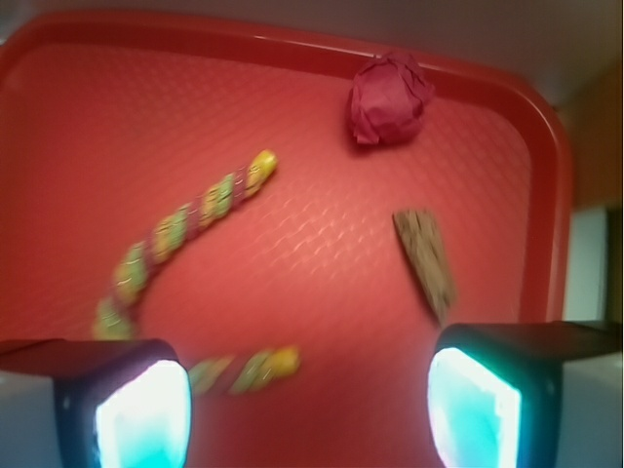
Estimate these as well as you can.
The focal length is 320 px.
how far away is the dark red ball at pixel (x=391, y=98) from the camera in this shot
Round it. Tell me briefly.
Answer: I'd estimate 7 in.
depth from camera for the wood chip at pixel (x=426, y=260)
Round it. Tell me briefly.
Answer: Estimated at 7 in.
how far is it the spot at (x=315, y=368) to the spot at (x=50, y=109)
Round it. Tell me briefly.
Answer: Somewhere around 9 in.
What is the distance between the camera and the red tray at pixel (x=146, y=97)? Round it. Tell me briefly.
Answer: I'd estimate 8 in.
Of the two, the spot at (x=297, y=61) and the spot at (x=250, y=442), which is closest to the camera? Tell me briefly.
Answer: the spot at (x=250, y=442)
